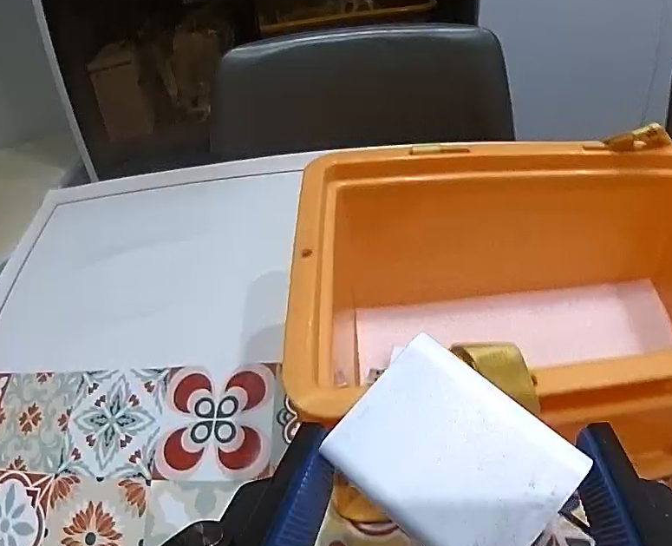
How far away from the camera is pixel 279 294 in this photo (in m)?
0.467

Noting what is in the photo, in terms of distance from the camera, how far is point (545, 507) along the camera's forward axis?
0.083 meters

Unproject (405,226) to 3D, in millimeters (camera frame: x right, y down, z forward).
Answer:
(48, -32, 366)

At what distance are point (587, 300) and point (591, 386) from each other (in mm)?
220

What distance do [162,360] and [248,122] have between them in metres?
0.334

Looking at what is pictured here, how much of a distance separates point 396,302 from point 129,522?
0.265 m

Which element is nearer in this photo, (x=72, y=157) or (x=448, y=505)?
(x=448, y=505)

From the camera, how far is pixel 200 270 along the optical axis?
0.504 metres

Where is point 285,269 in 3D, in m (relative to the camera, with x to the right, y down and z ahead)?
(-0.046, -0.003, 0.487)

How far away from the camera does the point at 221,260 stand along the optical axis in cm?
50.9

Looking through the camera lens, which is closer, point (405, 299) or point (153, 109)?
point (405, 299)

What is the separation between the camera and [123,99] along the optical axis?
1.111 m

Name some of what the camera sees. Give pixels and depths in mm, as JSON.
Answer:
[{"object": "white flat block", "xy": [457, 465], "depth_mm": 91}]

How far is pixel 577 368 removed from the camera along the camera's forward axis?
0.208 metres

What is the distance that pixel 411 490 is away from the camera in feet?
0.295

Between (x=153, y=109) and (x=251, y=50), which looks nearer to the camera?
(x=251, y=50)

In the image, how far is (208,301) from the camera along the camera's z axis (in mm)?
473

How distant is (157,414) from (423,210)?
254 millimetres
